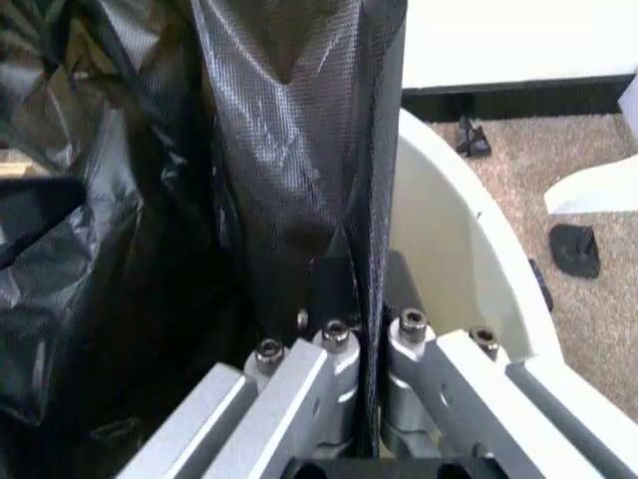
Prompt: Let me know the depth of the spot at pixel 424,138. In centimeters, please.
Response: 19.1 cm.

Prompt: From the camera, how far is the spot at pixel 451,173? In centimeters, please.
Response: 18.0 cm.

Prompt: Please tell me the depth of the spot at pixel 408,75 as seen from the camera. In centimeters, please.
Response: 44.7 cm.

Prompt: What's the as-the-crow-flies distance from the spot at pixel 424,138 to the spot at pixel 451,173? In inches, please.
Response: 0.9 in.

